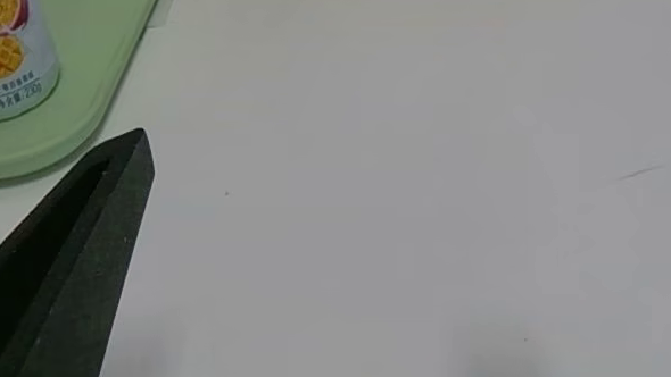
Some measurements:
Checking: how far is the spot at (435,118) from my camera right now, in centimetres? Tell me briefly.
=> Roughly 28.7 cm from the viewpoint.
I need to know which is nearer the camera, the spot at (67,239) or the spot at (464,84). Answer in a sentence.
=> The spot at (67,239) sits closer.
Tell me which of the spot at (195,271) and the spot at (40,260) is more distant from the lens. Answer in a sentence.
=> The spot at (195,271) sits farther back.
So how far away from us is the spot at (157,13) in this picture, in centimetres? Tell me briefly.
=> Maybe 34.9 cm.
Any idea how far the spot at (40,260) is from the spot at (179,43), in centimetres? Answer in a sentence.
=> It comes to 24.4 cm.
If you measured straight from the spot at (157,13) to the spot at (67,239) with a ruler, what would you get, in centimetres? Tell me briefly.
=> 26.7 cm
